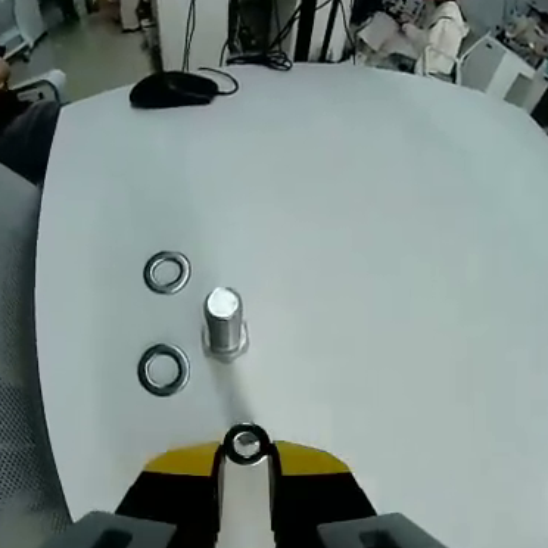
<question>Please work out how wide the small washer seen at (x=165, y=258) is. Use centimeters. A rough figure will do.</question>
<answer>4</answer>
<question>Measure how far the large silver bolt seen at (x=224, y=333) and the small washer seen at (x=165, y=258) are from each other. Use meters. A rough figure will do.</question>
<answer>0.10</answer>
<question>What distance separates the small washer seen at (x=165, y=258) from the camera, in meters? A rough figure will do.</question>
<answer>0.24</answer>
